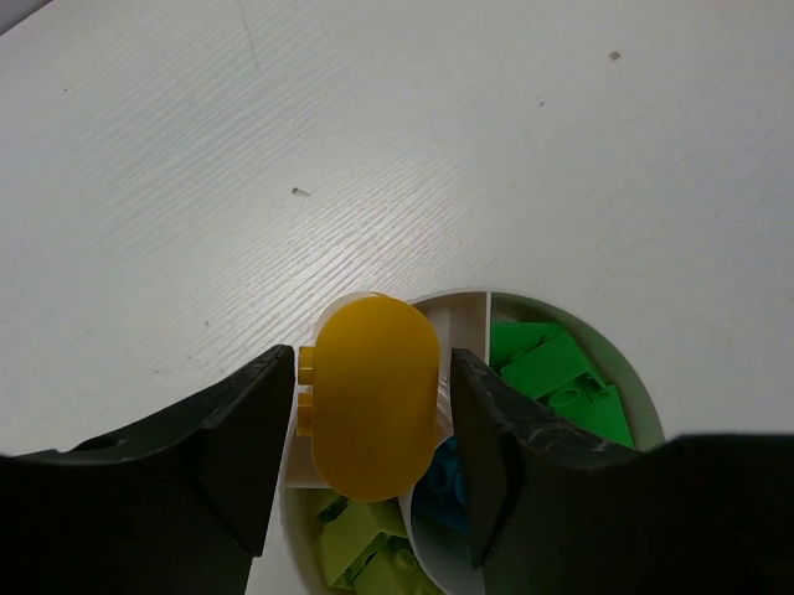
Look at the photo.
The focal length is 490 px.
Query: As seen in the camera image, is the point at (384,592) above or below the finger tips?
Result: below
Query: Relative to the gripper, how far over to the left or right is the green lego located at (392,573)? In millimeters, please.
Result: 8 millimetres to the right
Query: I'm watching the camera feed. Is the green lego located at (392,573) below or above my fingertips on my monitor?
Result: below
